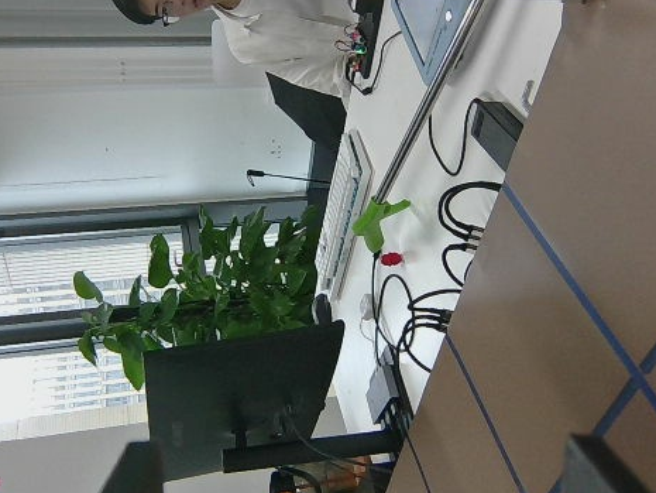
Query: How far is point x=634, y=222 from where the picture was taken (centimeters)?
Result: Roughly 50.2 centimeters from the viewpoint.
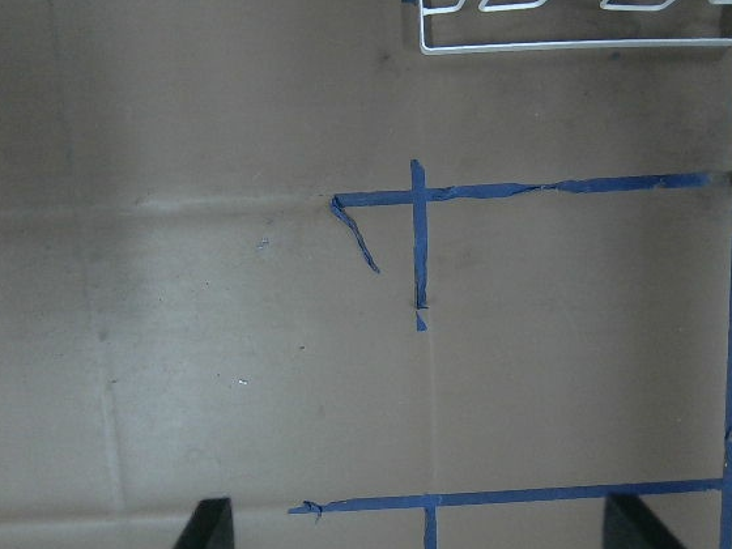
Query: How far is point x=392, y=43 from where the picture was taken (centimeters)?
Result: Roughly 43.8 centimeters from the viewpoint.
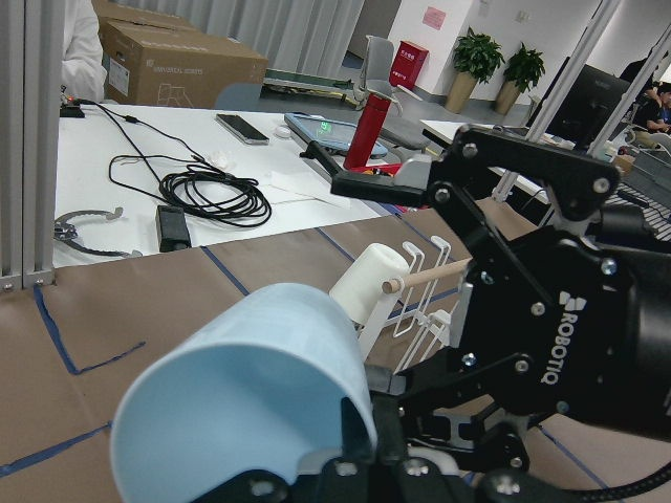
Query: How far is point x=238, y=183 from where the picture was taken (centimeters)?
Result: Roughly 107.7 centimeters from the viewpoint.
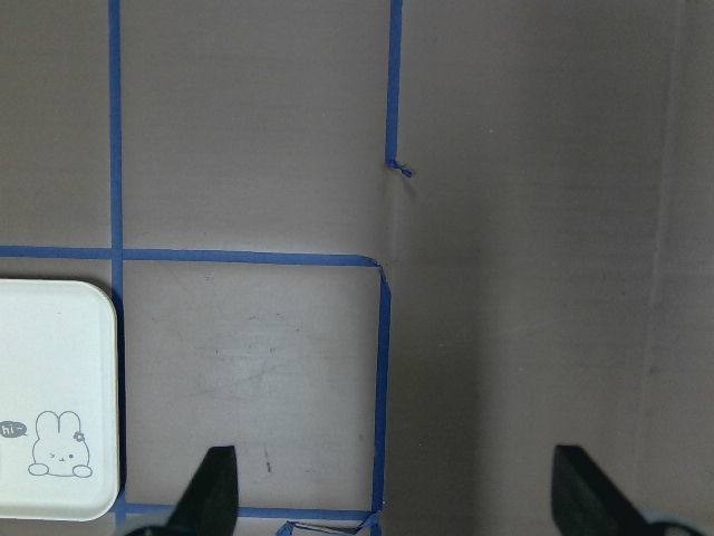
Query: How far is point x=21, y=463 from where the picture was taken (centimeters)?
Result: Roughly 47.9 centimeters from the viewpoint.
